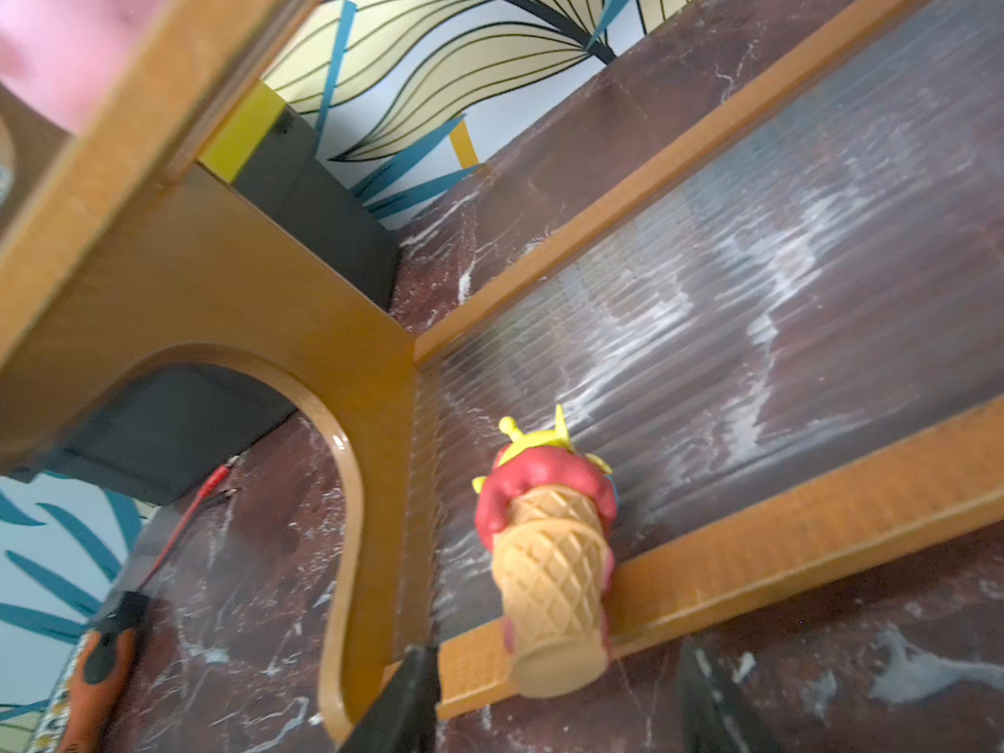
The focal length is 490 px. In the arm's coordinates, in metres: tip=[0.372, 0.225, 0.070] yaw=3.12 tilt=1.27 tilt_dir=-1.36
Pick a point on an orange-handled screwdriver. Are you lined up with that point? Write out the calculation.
Orange-handled screwdriver: at (111, 640)
Spot straight below the gripper: (689, 724)
Gap right in the picture ≈ -0.423 m
Gap up in the picture ≈ 0.082 m
Picture right, in the arm's axes = (cos(yaw), sin(yaw)) = (cos(3.12), sin(3.12)) = (-1.000, 0.022)
Picture up, in the arm's axes = (-sin(yaw), cos(yaw)) = (-0.022, -1.000)
Move = gap right × picture right + gap up × picture up = -0.423 × (-1.000, 0.022) + 0.082 × (-0.022, -1.000) = (0.421, -0.091) m
Target = tip + move = (0.372, 0.225) + (0.421, -0.091) = (0.793, 0.134) m
Length of the move = √(0.421² + (-0.091)²) = 0.431 m
Lined up (within 0.02 m)? 0.431 ≥ 0.02, so no
